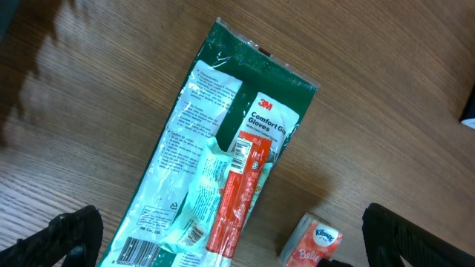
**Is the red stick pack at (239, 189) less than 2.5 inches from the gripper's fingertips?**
No

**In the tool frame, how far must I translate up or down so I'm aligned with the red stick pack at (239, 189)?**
Down: 3.0 inches

